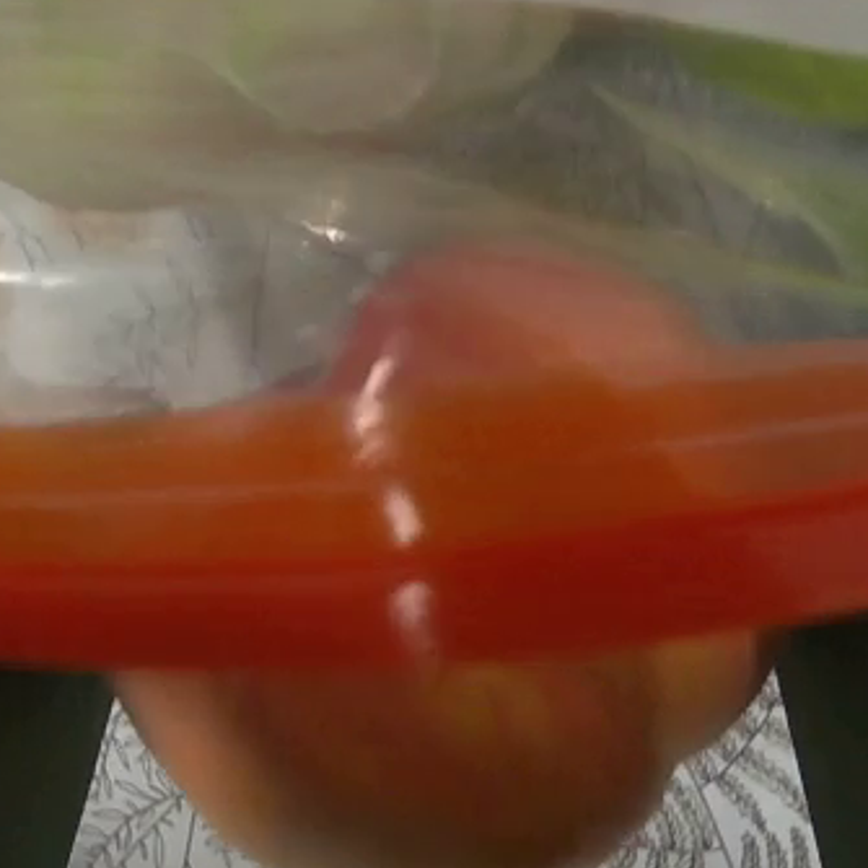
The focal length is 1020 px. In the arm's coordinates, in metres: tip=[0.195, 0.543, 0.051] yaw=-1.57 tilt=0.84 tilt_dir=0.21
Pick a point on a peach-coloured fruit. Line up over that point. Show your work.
Peach-coloured fruit: pixel (457, 763)
Going straight down, the gripper lands at: (483, 407)
Error right in the image ≈ 0.014 m, after correcting for the viewing angle (in raw pixels, the point is left of the landing spot)
Error up in the image ≈ -0.022 m
Image right, in the arm's axes = (cos(yaw), sin(yaw)) = (cos(-1.57), sin(-1.57)) = (0.001, -1.000)
Image up, in the arm's axes = (-sin(yaw), cos(yaw)) = (1.000, 0.001)
Move = error right × image right + error up × image up = 0.014 × (0.001, -1.000) + (-0.022) × (1.000, 0.001) = (-0.022, -0.014) m
New position = tip + move = (0.195, 0.543) + (-0.022, -0.014) = (0.173, 0.529) m
Length of the move = √((-0.022)² + (-0.014)²) = 0.026 m
Lined up already (within 0.02 m)? 0.026 ≥ 0.02, so no
